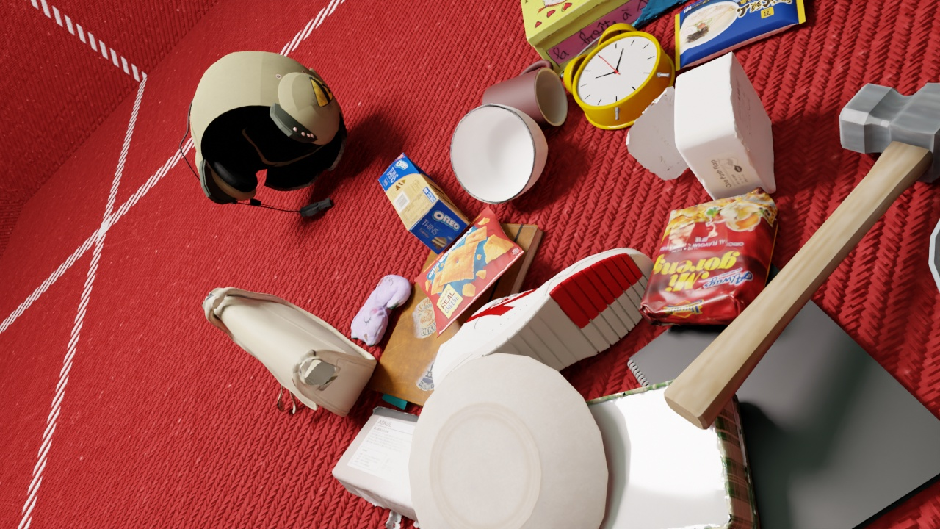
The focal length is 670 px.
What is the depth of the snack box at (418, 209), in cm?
88.0
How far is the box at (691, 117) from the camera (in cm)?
63.1
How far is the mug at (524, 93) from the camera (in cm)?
85.7
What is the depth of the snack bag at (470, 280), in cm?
76.4
